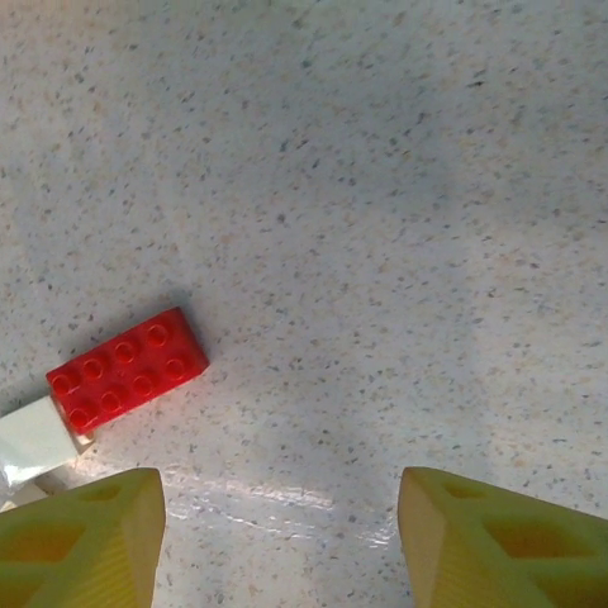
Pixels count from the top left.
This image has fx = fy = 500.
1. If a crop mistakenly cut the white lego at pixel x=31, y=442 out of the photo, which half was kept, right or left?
right
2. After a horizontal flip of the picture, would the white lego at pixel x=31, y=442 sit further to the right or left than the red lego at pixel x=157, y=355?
right
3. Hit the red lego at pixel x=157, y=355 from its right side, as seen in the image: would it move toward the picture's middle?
no
